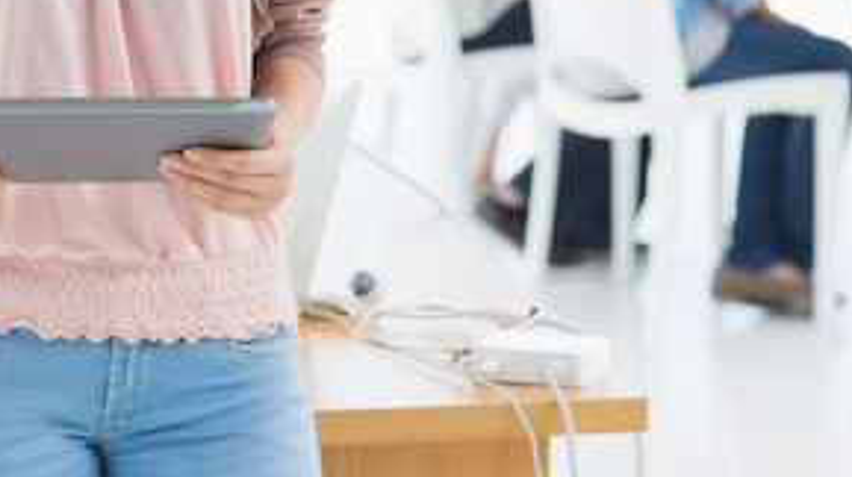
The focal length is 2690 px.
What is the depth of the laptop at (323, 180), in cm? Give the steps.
Edges: (353, 79), (296, 300)
Actual size ~ 22.5 cm
Size in the image = sqrt((353 - 296)**2 + (300 - 79)**2) = 228 px
Distance from the camera = focal length * actual size / size in the image = 2690 * 22.5 / 228 = 265.5 cm
